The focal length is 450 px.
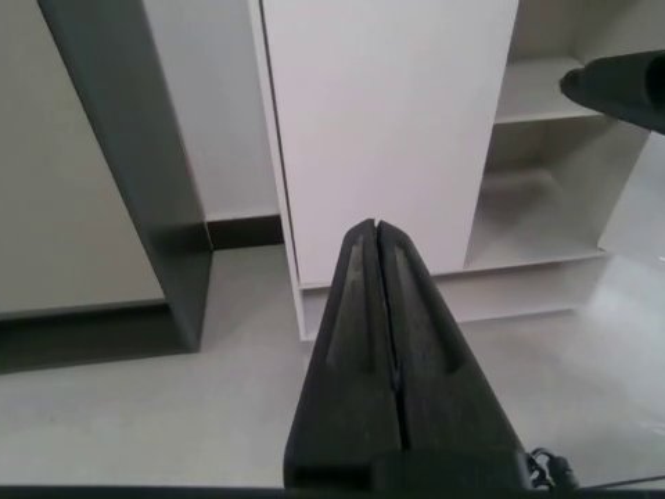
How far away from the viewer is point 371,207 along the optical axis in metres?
0.551

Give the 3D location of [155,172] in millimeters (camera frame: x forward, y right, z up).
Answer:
(603, -235, 102)

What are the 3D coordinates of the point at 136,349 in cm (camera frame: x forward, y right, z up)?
(68.6, -29.9, -15.3)

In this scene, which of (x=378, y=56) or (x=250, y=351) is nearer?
(x=378, y=56)

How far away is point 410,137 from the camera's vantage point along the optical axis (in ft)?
1.626

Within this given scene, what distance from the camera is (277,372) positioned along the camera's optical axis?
0.678 meters

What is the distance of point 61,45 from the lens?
407mm

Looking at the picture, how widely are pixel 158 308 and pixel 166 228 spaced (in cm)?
16.5

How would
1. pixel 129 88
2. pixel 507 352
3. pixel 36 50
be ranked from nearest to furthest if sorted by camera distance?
pixel 36 50 → pixel 129 88 → pixel 507 352

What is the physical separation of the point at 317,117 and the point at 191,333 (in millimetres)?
388

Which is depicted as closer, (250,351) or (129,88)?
(129,88)

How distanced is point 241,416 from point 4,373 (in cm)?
37.6

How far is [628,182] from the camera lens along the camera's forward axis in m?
0.580

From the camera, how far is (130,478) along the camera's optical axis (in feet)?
1.894

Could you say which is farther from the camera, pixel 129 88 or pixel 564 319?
pixel 564 319

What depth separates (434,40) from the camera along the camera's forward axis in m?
0.431

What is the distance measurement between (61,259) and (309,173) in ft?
1.068

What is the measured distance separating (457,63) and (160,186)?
0.408m

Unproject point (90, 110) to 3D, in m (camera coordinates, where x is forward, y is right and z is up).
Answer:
(0.448, -0.239, 0.137)

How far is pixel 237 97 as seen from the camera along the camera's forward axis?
703 mm

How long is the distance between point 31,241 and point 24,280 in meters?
0.068

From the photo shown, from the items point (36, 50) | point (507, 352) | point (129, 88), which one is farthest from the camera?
point (507, 352)

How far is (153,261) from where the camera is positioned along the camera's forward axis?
0.577m
